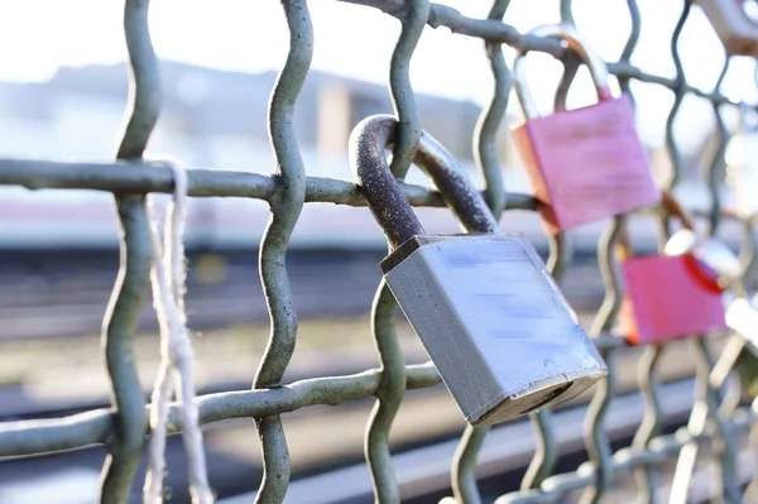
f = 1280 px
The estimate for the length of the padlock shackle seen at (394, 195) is 42 millimetres.
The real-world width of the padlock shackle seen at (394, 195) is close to 25 millimetres.
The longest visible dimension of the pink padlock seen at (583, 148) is 56 millimetres.
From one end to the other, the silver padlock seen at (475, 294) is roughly 77 millimetres.
